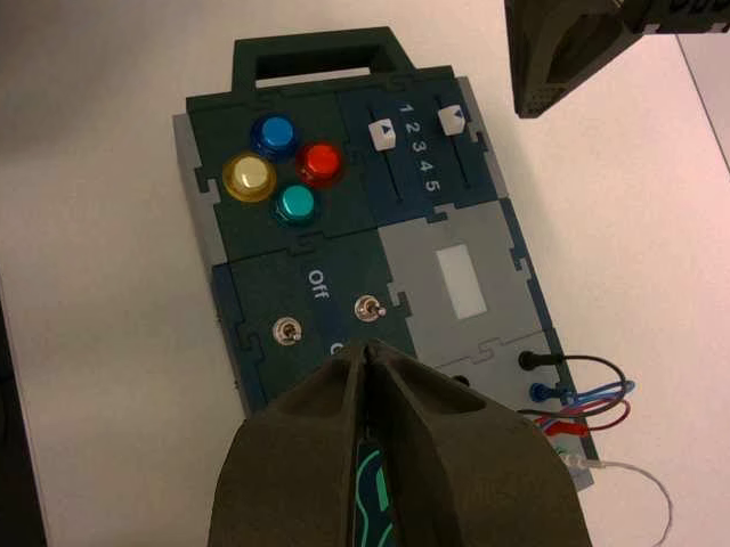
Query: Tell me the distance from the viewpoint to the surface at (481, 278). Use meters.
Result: 0.344
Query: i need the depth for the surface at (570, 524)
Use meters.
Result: 0.072
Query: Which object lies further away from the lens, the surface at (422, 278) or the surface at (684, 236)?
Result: surface at (684, 236)
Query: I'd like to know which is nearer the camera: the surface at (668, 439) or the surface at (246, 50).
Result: surface at (246, 50)
